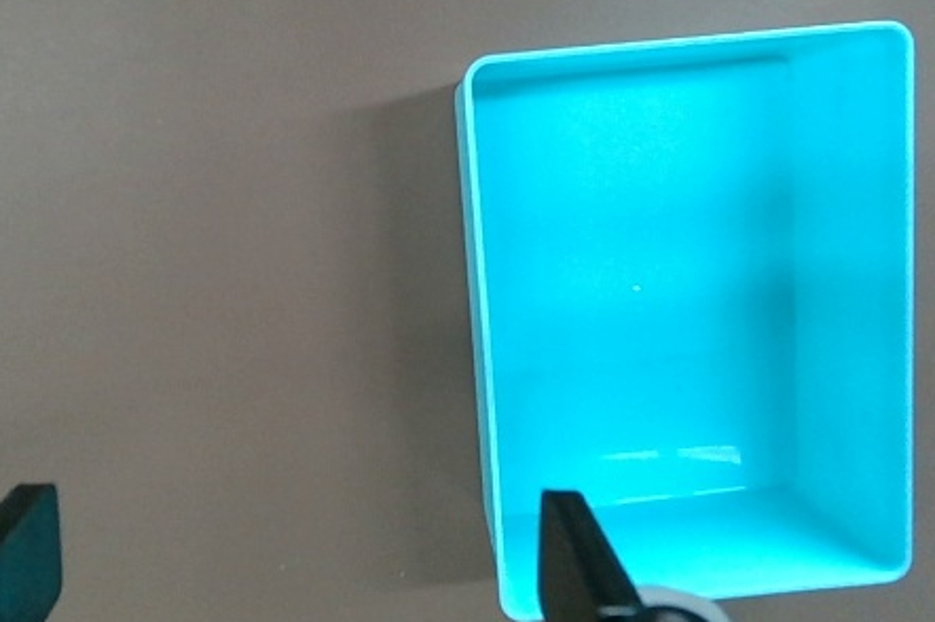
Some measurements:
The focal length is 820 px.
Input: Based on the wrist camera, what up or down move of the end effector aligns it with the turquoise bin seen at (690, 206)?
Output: up 1.9 cm
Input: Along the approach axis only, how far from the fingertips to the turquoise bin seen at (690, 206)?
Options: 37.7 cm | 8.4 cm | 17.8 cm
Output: 37.7 cm
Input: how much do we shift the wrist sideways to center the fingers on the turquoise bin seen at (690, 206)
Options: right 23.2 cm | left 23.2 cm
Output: right 23.2 cm
